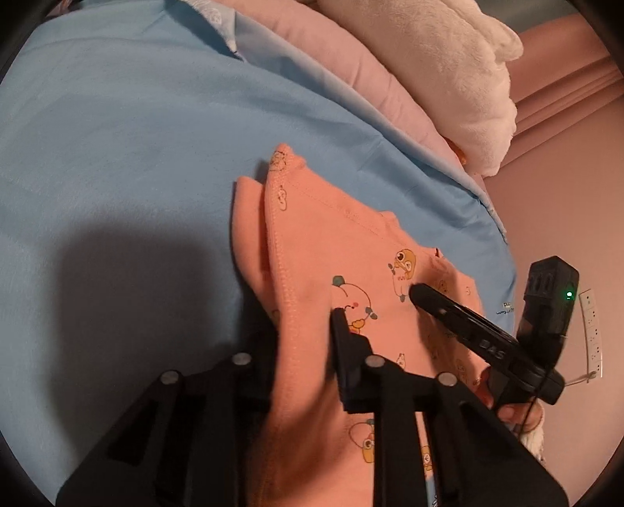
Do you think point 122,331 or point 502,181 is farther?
point 502,181

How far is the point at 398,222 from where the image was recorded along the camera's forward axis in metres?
0.20

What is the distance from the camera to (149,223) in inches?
3.25

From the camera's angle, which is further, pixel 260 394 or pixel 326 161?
pixel 326 161

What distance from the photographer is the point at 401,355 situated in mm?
144

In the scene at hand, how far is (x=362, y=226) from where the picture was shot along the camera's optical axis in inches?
6.43

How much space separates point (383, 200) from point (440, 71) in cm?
18.4

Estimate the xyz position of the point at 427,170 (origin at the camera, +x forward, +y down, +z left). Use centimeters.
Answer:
(23.5, -9.5, -12.8)

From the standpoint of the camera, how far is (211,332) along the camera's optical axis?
9.1cm

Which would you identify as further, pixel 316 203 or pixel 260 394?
pixel 316 203

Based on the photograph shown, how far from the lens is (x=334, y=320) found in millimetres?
107

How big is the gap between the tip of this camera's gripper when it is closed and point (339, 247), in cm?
4.4

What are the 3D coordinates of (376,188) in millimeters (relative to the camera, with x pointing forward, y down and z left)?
(207, -61, -58)

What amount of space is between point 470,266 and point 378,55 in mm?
344

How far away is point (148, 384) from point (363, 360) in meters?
0.09

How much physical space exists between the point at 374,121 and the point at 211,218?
0.555ft

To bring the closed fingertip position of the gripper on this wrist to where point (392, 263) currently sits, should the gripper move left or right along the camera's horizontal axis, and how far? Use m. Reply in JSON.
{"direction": "right", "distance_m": 0.060}

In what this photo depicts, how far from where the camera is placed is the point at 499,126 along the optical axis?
244mm

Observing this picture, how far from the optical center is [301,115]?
0.16m

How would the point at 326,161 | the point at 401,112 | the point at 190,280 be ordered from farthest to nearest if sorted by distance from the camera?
1. the point at 401,112
2. the point at 326,161
3. the point at 190,280

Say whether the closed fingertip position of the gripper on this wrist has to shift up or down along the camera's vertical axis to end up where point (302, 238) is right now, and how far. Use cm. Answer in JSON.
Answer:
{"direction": "up", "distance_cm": 4.3}

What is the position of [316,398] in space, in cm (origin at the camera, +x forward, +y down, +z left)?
(8.2, 5.6, -0.1)

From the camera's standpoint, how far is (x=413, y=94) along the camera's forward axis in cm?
24.0

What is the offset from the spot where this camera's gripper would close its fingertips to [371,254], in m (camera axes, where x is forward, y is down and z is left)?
(0.029, -0.036, -0.039)

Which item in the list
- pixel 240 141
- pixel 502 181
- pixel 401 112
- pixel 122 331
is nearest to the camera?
pixel 122 331

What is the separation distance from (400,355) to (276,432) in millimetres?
104

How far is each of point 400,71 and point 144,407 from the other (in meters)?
0.35
